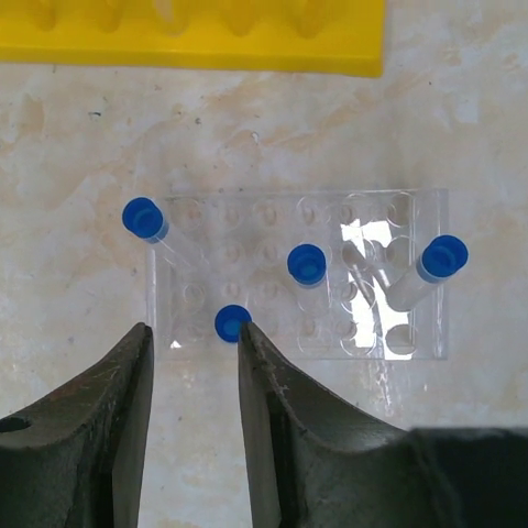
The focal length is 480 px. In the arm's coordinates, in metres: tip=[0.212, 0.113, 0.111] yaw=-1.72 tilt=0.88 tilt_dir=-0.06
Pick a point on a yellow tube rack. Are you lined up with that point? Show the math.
Yellow tube rack: at (285, 35)
Spot straight below the gripper: (219, 308)
Gap right in the picture ≈ 0.033 m
Gap up in the picture ≈ 0.131 m
Picture right, in the arm's axes = (cos(yaw), sin(yaw)) = (cos(-1.72), sin(-1.72)) = (-0.149, -0.989)
Picture up, in the arm's axes = (-sin(yaw), cos(yaw)) = (0.989, -0.149)
Move = gap right * picture right + gap up * picture up = 0.033 * (-0.149, -0.989) + 0.131 * (0.989, -0.149) = (0.125, -0.052) m
New position = tip + move = (0.212, 0.113) + (0.125, -0.052) = (0.337, 0.061) m
Distance to move = sqrt(0.125^2 + (-0.052)^2) = 0.135 m
Lined up (within 0.02 m)? 0.135 >= 0.02, so no
